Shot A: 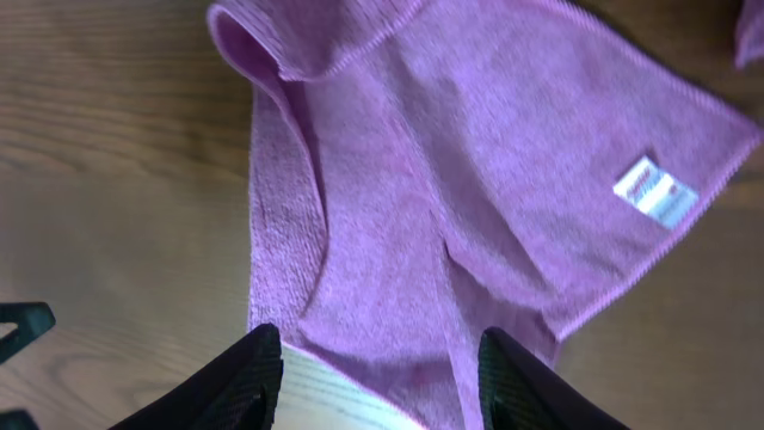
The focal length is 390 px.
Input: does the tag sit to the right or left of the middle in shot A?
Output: Right.
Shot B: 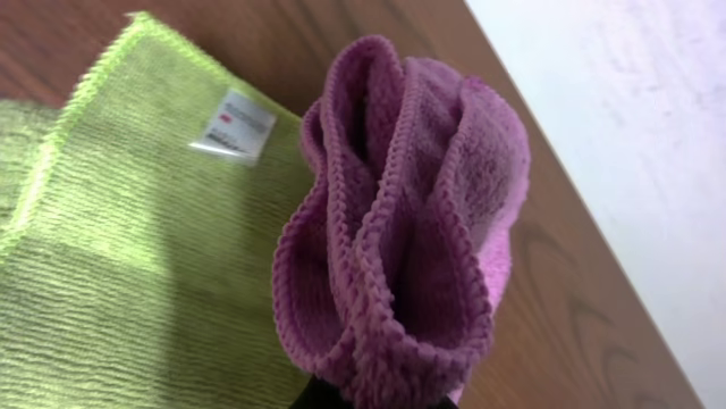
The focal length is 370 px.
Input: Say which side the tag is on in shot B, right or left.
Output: Left.
